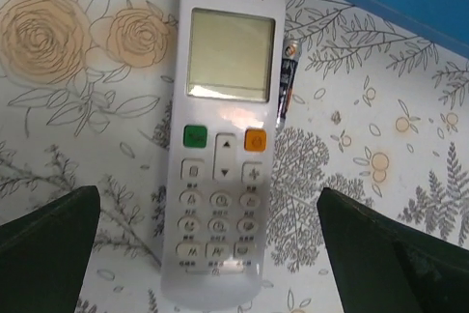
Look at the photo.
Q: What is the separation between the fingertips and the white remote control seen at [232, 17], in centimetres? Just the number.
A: 7.6
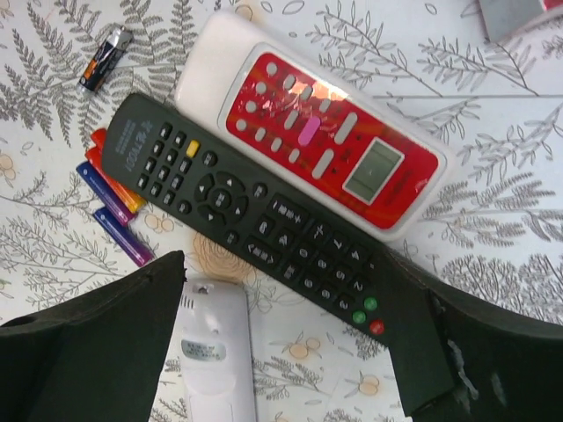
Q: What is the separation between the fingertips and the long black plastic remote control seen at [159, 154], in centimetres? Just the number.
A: 7.8
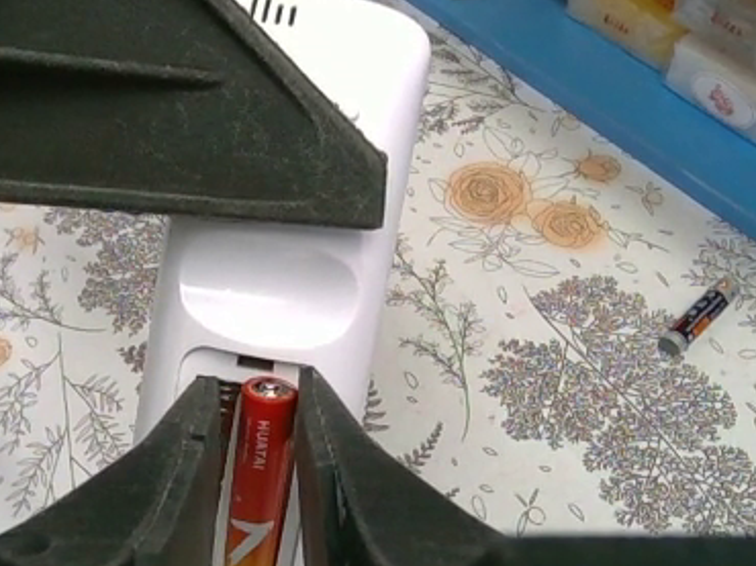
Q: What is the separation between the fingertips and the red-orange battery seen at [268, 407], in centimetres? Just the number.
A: 0.4
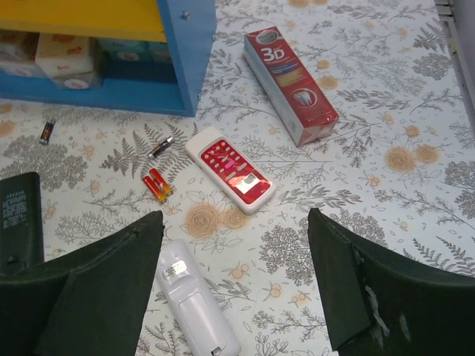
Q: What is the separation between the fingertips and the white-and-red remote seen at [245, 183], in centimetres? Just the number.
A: 21.8
